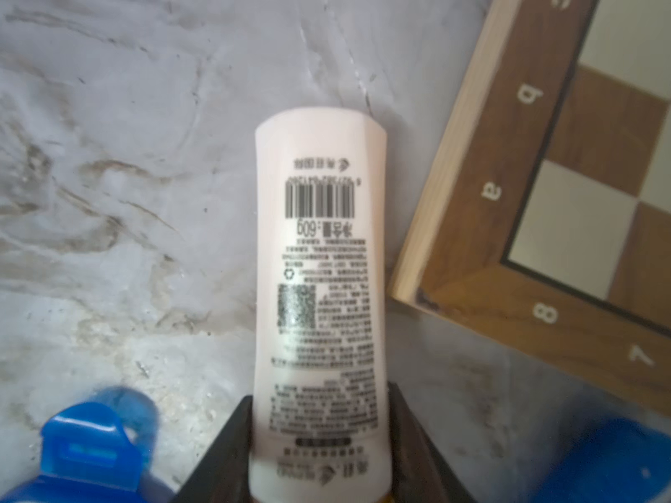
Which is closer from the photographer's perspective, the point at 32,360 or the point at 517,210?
the point at 517,210

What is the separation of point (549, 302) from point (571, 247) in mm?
14

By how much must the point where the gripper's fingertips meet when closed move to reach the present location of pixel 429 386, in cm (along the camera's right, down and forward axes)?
(3.6, -0.6, 0.5)

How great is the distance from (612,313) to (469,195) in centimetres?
4.4

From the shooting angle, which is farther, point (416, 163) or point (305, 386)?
point (416, 163)

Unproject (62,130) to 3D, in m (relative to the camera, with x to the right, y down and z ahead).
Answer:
(-0.099, -0.041, 0.098)

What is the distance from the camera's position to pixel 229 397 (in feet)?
0.317

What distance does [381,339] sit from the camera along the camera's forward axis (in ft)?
0.263

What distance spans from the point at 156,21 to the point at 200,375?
0.122 metres

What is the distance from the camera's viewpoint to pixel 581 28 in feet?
0.250

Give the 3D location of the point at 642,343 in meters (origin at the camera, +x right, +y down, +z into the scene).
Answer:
(0.075, 0.021, 0.073)

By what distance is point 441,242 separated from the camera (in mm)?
73

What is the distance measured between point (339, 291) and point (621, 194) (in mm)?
75

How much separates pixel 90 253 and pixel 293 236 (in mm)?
79

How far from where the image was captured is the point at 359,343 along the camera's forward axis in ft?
0.247

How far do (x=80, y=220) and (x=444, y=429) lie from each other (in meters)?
0.146

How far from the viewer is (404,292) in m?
0.079

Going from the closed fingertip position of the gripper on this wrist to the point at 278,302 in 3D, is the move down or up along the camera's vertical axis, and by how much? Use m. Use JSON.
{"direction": "up", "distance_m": 0.037}

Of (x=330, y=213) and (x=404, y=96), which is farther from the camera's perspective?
(x=404, y=96)

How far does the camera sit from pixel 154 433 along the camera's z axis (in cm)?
9.5

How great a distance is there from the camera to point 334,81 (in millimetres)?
103

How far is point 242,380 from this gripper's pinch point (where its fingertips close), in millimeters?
30

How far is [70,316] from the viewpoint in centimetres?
9.5

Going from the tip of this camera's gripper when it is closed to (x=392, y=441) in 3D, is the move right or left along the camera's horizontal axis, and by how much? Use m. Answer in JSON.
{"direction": "right", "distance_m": 0.020}

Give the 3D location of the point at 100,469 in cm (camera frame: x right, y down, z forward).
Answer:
(-7.8, 6.7, 9.0)
